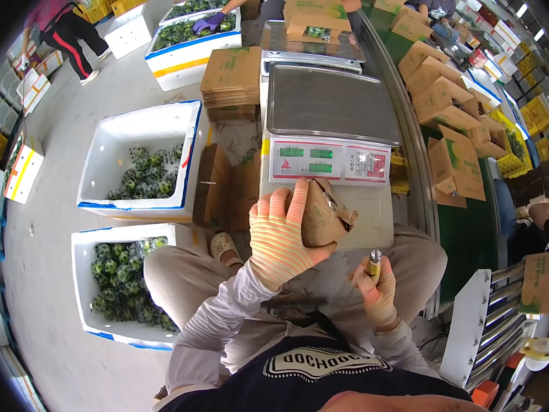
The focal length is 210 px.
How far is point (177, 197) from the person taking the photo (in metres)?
0.537

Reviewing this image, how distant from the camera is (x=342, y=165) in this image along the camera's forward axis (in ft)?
1.616

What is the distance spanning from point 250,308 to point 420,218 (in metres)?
0.527

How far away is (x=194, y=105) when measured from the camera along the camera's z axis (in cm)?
61.1

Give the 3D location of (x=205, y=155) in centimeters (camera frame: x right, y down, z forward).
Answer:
(-23.4, -16.9, 67.2)

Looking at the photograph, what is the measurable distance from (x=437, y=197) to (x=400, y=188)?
16.66 inches

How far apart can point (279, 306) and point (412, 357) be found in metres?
0.560

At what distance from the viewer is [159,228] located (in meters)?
0.517

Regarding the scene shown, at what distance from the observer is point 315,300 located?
762mm

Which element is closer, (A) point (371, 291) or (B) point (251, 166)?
(A) point (371, 291)

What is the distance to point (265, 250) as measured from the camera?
11.45 inches

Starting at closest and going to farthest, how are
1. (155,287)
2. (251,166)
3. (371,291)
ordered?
(371,291)
(155,287)
(251,166)

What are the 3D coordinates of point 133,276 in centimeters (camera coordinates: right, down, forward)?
(-52.0, 25.2, 61.6)

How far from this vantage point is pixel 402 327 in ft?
0.949

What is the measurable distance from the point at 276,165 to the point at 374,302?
35.8 centimetres

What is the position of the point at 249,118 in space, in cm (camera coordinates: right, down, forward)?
(-12.1, -41.7, 94.4)

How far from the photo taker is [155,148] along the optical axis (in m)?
0.854

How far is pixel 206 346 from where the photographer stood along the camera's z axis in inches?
11.22

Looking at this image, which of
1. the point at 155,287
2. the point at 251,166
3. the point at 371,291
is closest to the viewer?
the point at 371,291

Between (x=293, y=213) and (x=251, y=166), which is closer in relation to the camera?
(x=293, y=213)

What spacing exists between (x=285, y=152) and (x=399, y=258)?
0.386 metres

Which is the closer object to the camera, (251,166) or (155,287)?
(155,287)

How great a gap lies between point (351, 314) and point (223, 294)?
1.260 feet
